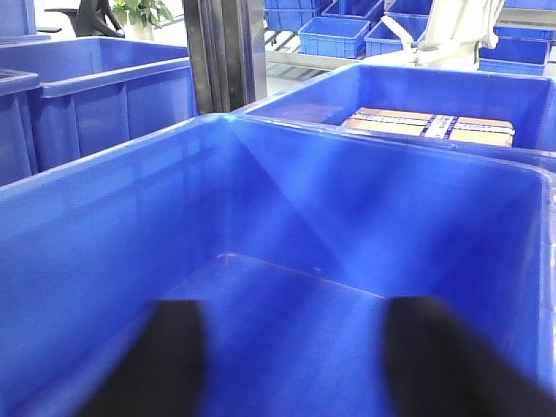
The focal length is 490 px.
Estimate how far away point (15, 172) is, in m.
0.614
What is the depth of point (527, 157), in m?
0.411
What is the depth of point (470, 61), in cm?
203.1
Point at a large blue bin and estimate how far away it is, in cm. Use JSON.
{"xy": [285, 226], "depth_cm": 50.8}
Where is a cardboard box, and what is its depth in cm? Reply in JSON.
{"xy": [469, 129], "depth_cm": 78.1}
